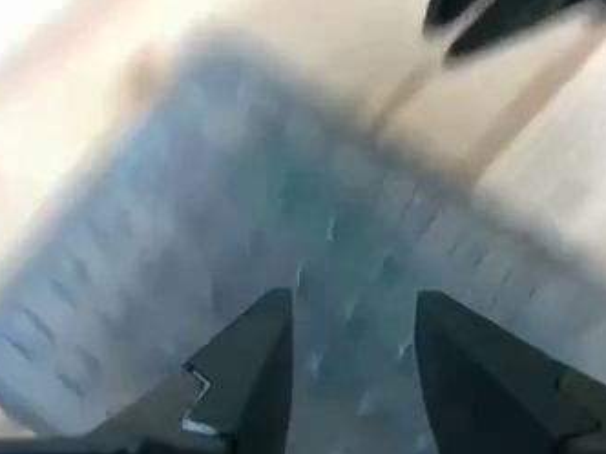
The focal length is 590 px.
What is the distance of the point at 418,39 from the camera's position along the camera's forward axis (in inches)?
9.01

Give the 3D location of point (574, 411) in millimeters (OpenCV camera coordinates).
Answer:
(29, 20, 63)

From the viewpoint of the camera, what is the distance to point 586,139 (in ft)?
0.735

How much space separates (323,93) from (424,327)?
0.463 feet

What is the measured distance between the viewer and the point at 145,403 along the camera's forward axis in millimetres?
66

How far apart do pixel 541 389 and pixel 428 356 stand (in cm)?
2.8

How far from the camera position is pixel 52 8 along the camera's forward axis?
223mm

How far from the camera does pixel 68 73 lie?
0.218m

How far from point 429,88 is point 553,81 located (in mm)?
50

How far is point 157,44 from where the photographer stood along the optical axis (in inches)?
8.75

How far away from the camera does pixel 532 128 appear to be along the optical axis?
0.224 metres

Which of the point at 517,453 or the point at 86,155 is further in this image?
the point at 86,155

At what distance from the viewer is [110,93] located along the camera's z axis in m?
0.218

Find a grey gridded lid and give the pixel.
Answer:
[258, 243]

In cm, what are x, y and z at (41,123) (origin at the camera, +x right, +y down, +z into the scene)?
(-9.6, -3.8, 21.4)

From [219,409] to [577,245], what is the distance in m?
0.186

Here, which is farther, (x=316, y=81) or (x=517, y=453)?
(x=316, y=81)
